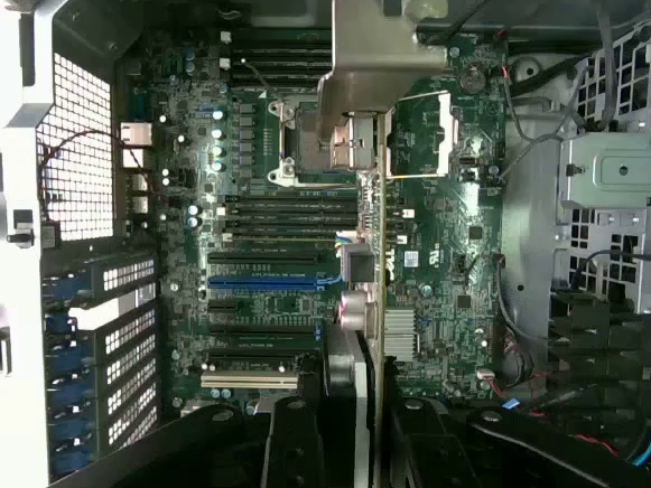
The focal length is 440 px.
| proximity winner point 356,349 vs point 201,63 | point 356,349 |
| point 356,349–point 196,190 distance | 26 cm |
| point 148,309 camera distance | 35 cm |
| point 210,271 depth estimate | 37 cm |
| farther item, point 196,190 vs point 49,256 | point 196,190 |
